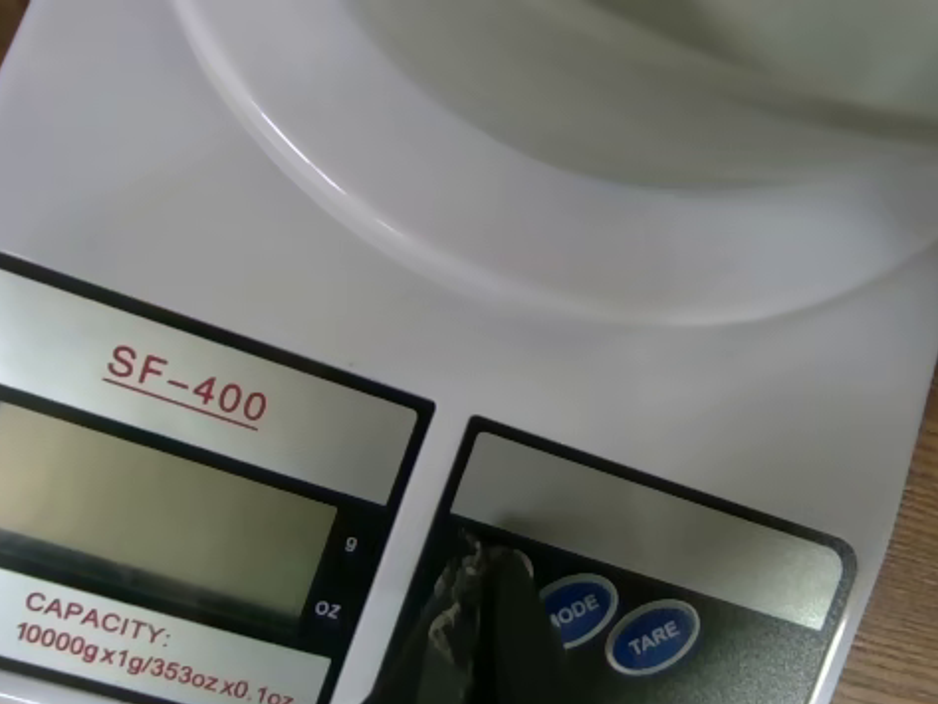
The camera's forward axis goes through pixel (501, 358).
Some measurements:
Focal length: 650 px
[request] camera frame is x right, y down, z forward. where is the grey display, in millimeters?
[reply] -51, 20, 92
